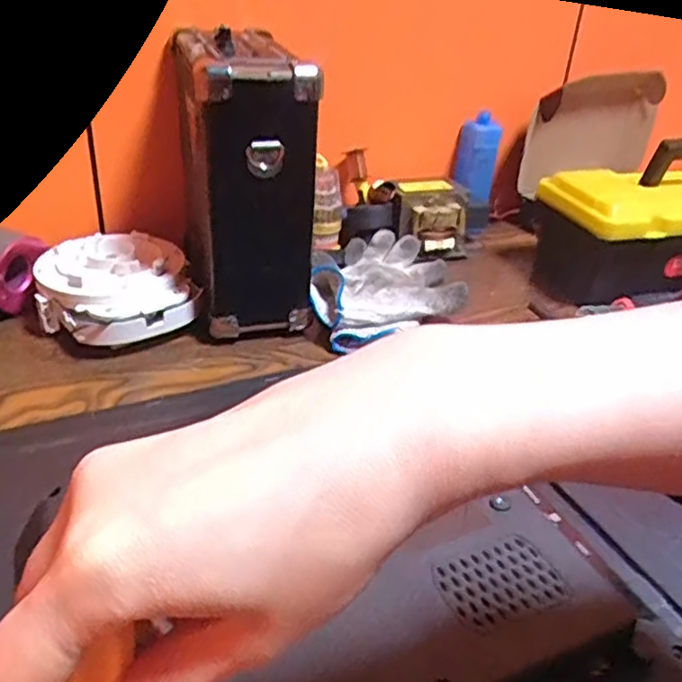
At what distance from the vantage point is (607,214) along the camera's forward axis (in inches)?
26.38

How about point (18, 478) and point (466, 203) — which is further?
point (466, 203)

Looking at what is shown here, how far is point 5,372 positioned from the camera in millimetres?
570

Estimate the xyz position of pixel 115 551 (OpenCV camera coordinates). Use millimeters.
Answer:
(-47, 44, 140)

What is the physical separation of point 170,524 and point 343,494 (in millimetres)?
38

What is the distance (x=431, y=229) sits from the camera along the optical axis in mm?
775

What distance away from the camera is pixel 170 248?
2.176 feet

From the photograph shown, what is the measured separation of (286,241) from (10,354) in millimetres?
264

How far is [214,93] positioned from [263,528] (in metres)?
0.443

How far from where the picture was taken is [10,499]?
39.5 cm

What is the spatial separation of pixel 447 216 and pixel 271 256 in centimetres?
27.0

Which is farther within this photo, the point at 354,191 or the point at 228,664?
the point at 354,191

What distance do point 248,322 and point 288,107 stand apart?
0.198 meters

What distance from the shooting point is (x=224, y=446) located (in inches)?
6.08

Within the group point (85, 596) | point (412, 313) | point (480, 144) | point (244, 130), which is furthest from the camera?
point (480, 144)

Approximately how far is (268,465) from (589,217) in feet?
2.024

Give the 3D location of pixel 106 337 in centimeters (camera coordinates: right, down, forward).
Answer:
(-20.3, -0.3, 58.1)

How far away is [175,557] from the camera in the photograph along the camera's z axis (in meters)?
0.142

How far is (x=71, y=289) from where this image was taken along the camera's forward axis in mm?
588

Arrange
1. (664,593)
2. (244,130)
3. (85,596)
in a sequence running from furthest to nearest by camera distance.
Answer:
(244,130)
(664,593)
(85,596)

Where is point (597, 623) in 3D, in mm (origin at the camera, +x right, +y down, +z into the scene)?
(123, 136, 322)

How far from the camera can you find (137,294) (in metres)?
0.590

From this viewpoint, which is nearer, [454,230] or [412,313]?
[412,313]
